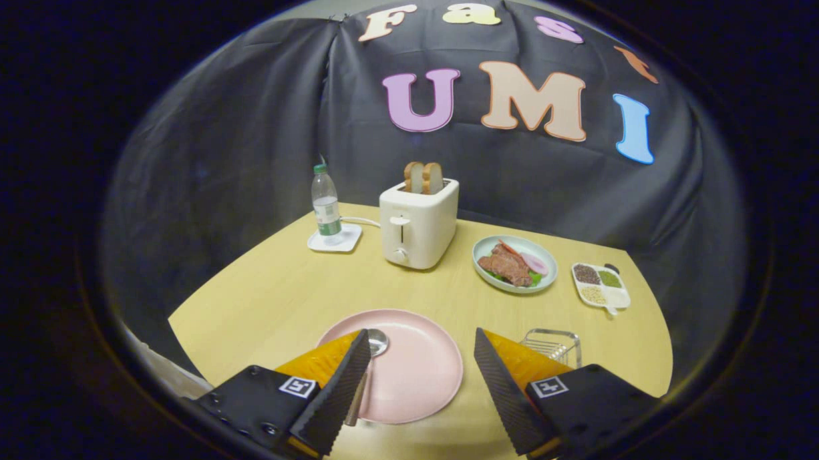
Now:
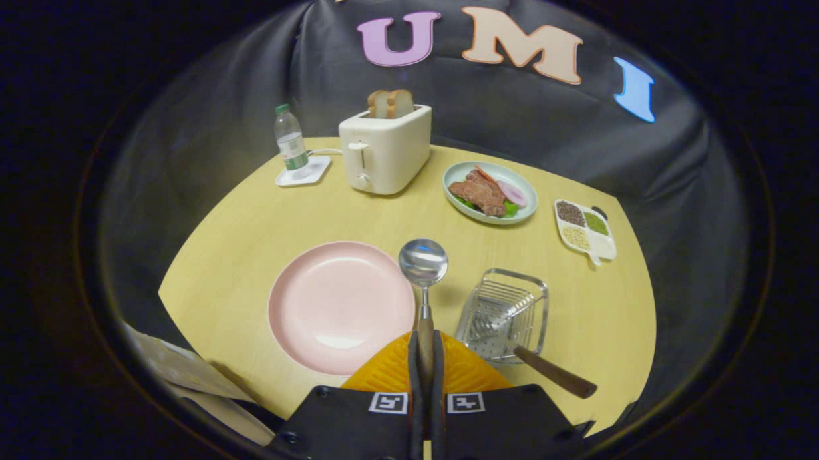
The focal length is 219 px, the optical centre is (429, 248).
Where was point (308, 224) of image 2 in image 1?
[345, 291]
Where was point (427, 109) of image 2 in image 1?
[455, 183]
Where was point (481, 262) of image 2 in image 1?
[513, 327]
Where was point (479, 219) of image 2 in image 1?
[508, 290]
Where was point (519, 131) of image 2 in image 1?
[533, 201]
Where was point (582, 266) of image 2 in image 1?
[601, 318]
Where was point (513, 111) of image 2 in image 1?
[527, 181]
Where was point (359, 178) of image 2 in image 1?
[396, 252]
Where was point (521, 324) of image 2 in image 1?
hidden
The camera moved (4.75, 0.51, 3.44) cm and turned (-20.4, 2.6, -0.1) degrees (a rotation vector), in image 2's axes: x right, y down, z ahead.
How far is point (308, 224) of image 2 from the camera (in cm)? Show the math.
Same point in image 1: (345, 291)
Lens distortion: too large to triangulate
Depth by eye ≈ 38.1 cm
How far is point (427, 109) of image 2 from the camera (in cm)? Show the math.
Same point in image 1: (455, 183)
Lens distortion: too large to triangulate
Depth by eye ≈ 40.1 cm
